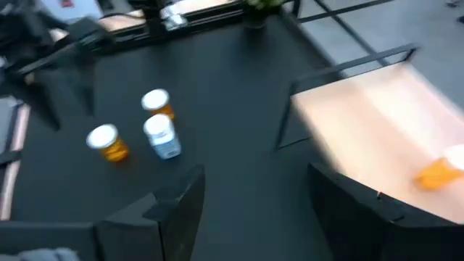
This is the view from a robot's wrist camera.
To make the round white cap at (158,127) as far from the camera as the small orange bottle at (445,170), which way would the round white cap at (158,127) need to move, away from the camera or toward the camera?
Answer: Toward the camera
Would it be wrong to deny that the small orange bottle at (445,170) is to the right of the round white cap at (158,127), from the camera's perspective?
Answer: Yes
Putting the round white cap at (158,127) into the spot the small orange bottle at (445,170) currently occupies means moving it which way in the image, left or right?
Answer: Right
